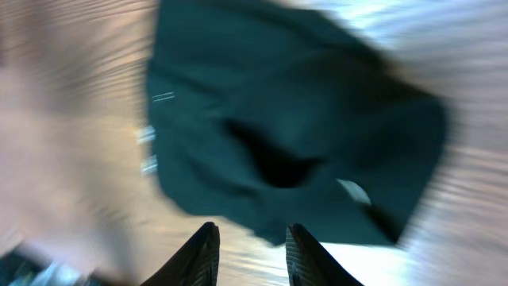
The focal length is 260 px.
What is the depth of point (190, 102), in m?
0.28
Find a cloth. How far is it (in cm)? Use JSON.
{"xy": [284, 116], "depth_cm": 23.4}
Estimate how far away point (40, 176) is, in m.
0.55
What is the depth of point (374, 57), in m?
0.19
